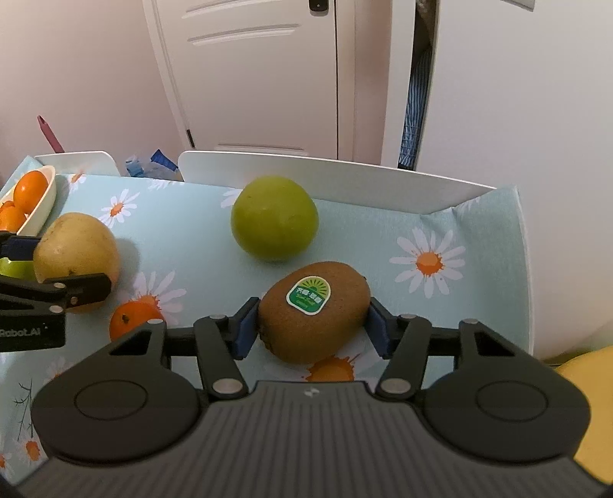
If the items were listed from top to bottom as they appear in the image, would the large orange at (133, 313) come after the green apple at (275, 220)?
Answer:
Yes.
If a cover slid in from the right edge of the image, would the large orange at (133, 313) be hidden after or before the green apple?
Answer:
After.
Which side of the green apple needs a block so the large orange at (133, 313) can't slide sideways into it, right or left, from the camera's view?
Answer:
Left.
A scanner reads this picture one horizontal line at a time, beginning with the bottom line. Which of the green apple or the brown kiwi does it reach first?
Answer:
The brown kiwi.
